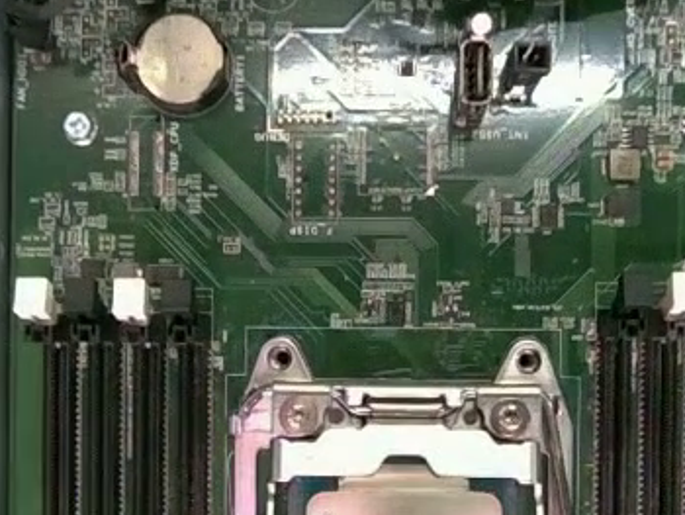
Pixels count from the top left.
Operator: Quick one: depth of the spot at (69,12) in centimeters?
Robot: 18.6 cm
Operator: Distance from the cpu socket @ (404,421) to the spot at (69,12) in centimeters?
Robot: 12.0 cm
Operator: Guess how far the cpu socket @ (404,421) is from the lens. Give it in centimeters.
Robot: 16.7 cm
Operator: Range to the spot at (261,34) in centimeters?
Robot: 18.4 cm
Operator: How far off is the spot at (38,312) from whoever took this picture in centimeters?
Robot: 16.1 cm
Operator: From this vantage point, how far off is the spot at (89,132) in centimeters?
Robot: 18.2 cm
